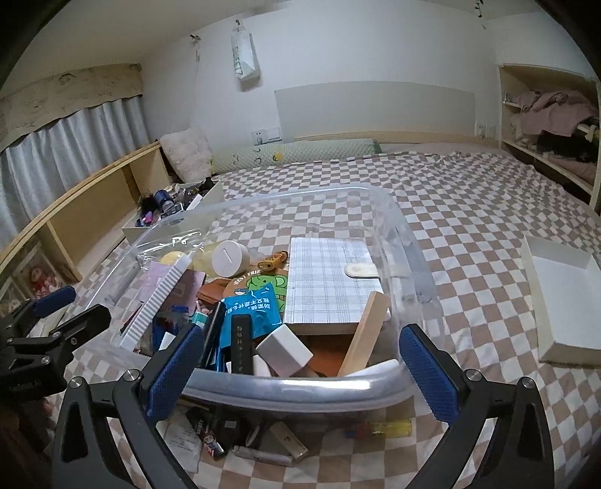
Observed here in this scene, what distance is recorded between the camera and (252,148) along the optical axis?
1.145 metres

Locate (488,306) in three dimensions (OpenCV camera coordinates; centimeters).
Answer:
(32.8, 8.5, 30.9)

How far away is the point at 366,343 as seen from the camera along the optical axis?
187 mm

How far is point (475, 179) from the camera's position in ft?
2.287

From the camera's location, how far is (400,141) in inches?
43.63

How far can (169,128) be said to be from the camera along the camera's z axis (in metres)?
1.135

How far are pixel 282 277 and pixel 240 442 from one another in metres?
0.223

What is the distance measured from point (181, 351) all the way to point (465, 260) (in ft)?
1.687

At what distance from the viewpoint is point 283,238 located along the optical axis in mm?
332

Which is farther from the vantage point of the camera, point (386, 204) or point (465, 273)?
point (465, 273)

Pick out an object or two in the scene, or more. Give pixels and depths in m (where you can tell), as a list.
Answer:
- black bar (240,346): 0.189 m
- lighter (383,428): 0.213 m
- flat white box (563,301)
- curtain (67,151)
- plaid notebook (323,278): 0.251 m
- wooden stick (366,331): 0.189 m

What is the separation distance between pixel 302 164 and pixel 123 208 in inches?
38.68

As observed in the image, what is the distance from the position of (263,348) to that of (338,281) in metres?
0.108

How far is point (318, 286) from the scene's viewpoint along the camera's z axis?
0.796 ft

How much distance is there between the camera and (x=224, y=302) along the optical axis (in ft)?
0.745

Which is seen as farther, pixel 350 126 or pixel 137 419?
pixel 350 126

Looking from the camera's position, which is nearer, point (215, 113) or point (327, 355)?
point (327, 355)

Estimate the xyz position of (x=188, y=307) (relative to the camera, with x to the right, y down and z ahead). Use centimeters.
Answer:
(-13.9, 6.0, 25.3)
